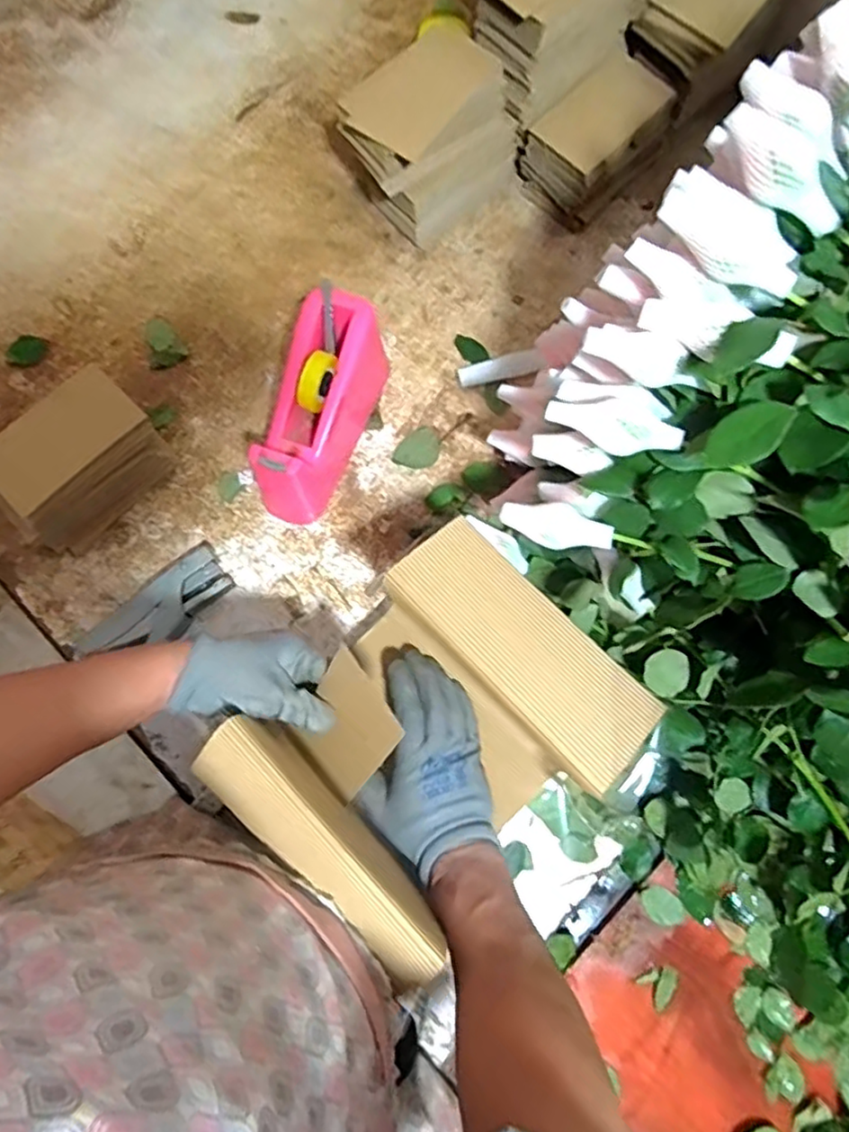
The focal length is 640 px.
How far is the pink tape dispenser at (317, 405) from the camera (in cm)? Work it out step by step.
Opposite edges: (361, 296), (280, 520)
Actual span ≈ 22.8 cm
Span in the image = √((361 − 280)² + (520 − 296)²) = 238 px
Distance from the camera = focal length × actual span ÷ span in the image = 640 × 22.8 ÷ 238 = 61.3 cm
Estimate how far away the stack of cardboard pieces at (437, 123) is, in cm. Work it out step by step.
Opposite edges: (363, 169), (501, 65)
Actual span ≈ 17.6 cm
Span in the image = √((501 − 363)² + (169 − 65)²) = 173 px
Distance from the camera = focal length × actual span ÷ span in the image = 640 × 17.6 ÷ 173 = 65.1 cm
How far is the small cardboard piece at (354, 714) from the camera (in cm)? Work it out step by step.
Opposite edges: (378, 682), (311, 760)
Actual span ≈ 8.2 cm
Span in the image = √((378 − 311)² + (760 − 682)²) = 103 px
Distance from the camera = focal length × actual span ÷ span in the image = 640 × 8.2 ÷ 103 = 51.0 cm
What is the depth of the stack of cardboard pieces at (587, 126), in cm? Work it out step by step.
Opposite edges: (653, 70), (535, 202)
Actual span ≈ 18.7 cm
Span in the image = √((653 − 535)² + (202 − 70)²) = 177 px
Distance from the camera = focal length × actual span ÷ span in the image = 640 × 18.7 ÷ 177 = 67.6 cm
